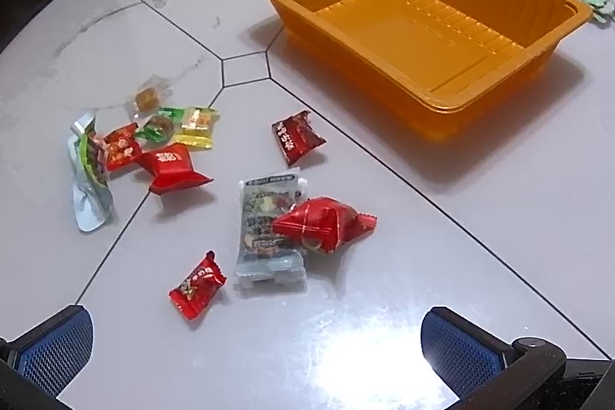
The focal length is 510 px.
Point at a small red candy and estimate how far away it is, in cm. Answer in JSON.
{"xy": [197, 286], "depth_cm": 32.1}
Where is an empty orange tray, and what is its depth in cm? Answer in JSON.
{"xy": [433, 100], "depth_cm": 31.4}
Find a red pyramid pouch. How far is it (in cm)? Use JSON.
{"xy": [321, 226], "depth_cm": 30.3}
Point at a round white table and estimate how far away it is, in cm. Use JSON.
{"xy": [493, 209], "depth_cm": 33.2}
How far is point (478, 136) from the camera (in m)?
0.376
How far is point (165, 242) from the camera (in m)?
0.370
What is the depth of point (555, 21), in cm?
38.4
